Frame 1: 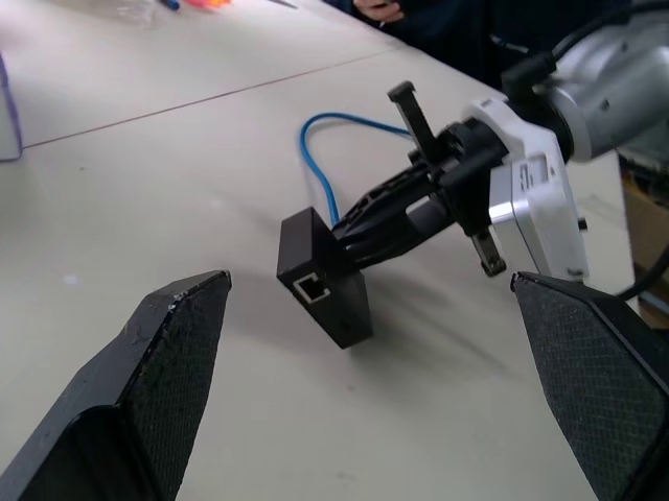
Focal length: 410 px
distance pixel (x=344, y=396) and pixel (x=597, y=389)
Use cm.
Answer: 13.5 centimetres
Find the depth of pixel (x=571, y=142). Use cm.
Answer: 20.9 centimetres
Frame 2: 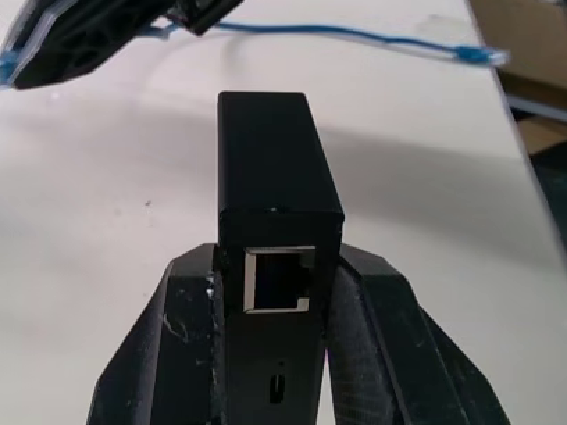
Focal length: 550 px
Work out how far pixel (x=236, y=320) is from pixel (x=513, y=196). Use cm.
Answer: 26.6 centimetres
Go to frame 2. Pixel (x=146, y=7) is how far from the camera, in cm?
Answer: 19.7 centimetres
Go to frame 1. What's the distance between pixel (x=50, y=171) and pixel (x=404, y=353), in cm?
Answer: 22.9 centimetres
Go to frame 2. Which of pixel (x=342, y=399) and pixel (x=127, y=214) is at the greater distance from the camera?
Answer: Pixel (x=127, y=214)
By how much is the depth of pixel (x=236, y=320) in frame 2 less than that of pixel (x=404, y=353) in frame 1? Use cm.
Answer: 12.5 centimetres
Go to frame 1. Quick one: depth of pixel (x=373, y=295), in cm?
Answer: 24.0 centimetres
